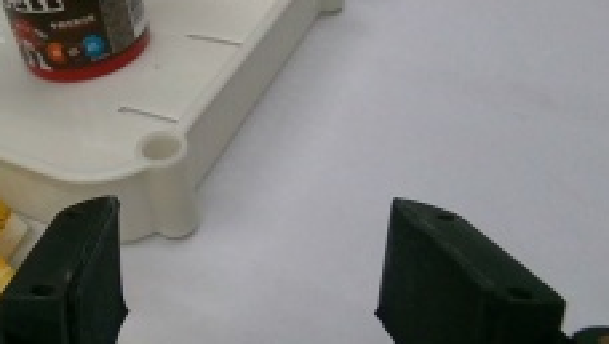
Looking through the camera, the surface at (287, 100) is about 26cm away.
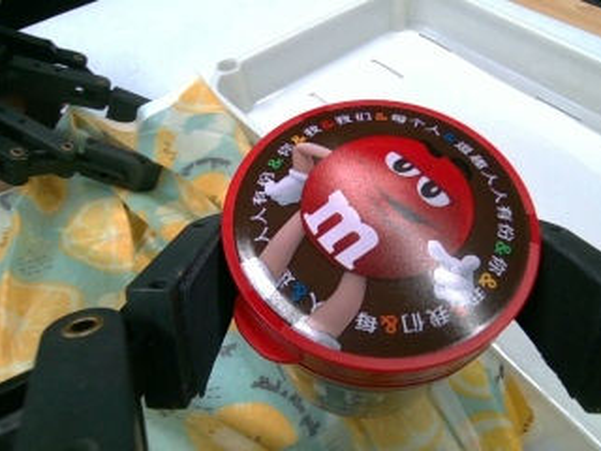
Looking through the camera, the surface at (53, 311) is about 19cm away.
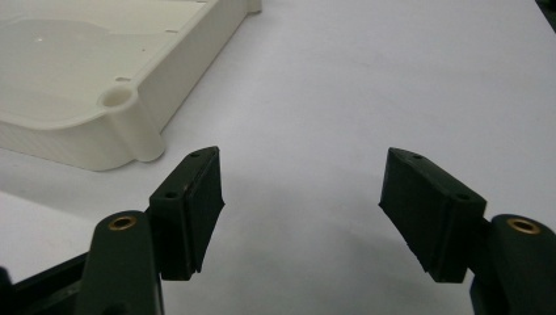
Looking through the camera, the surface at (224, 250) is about 12cm away.
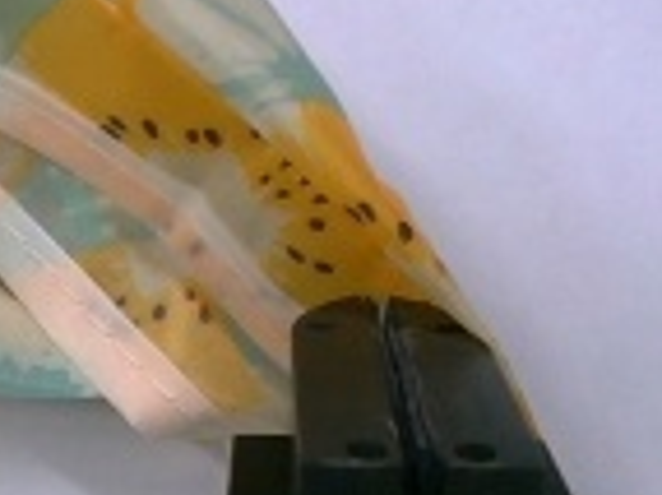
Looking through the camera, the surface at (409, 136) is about 14cm away.
